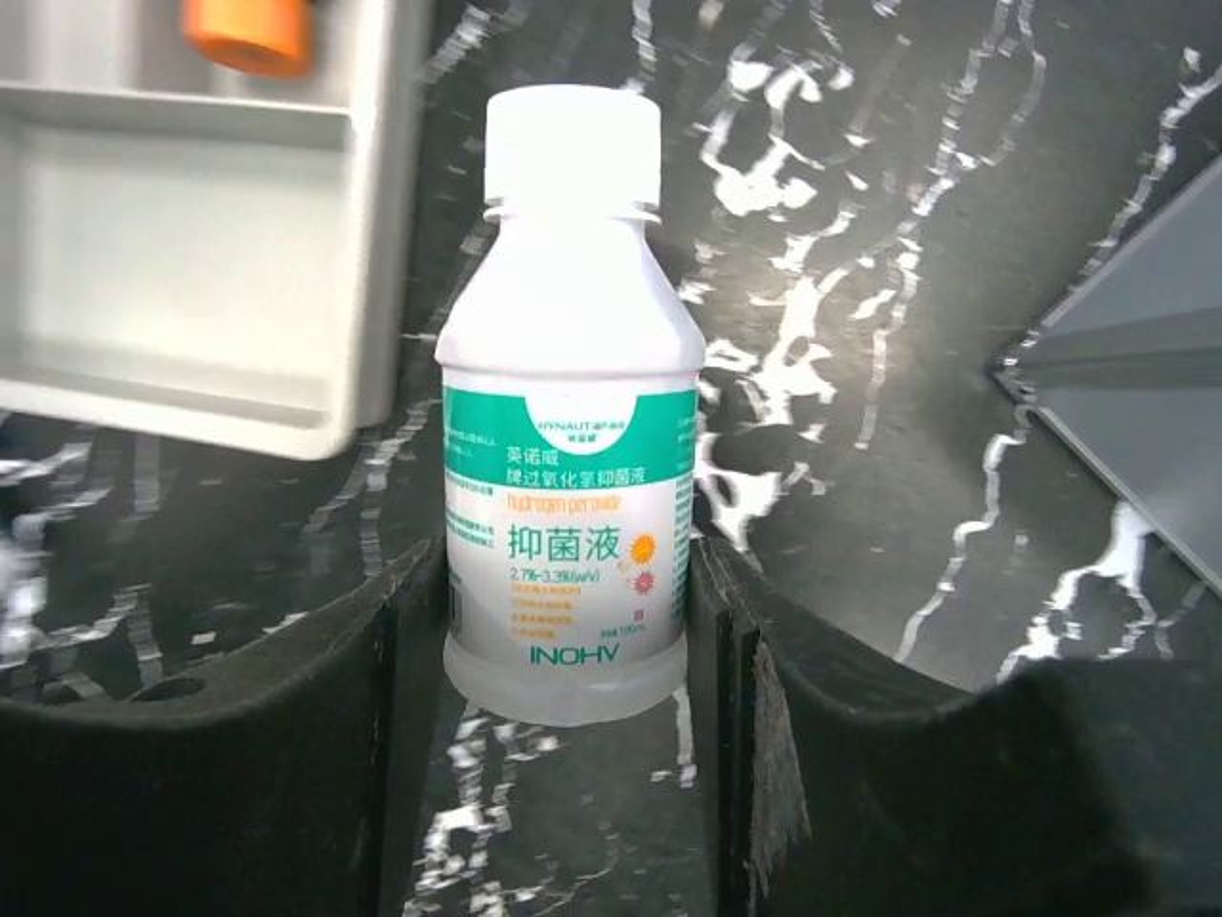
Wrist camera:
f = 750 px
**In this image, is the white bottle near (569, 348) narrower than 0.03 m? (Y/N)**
N

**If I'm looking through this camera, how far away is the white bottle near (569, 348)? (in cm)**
approximately 11.0 cm

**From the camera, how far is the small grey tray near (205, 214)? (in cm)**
approximately 23.0 cm

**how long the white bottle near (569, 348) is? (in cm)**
approximately 9.9 cm

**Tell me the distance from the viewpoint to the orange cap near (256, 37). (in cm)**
approximately 18.8 cm

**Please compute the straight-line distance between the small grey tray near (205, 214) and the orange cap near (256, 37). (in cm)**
approximately 6.3 cm

